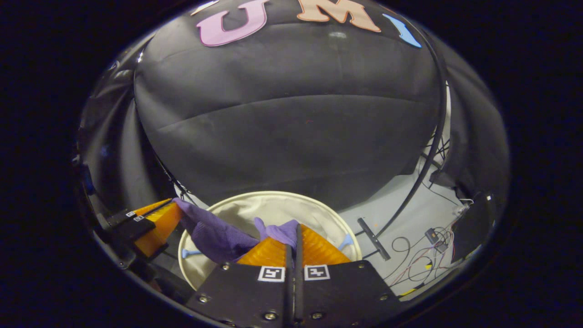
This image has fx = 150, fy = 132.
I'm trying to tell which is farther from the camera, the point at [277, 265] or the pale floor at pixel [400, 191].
That would be the pale floor at pixel [400, 191].
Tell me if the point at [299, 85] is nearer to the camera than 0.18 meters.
No.
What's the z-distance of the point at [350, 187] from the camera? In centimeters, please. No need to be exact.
Its depth is about 69 centimeters.
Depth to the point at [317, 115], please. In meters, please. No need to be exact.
Roughly 0.43 meters from the viewpoint.
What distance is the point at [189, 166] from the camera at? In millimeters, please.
About 493 millimeters from the camera.
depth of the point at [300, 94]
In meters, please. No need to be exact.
Its depth is about 0.39 meters.
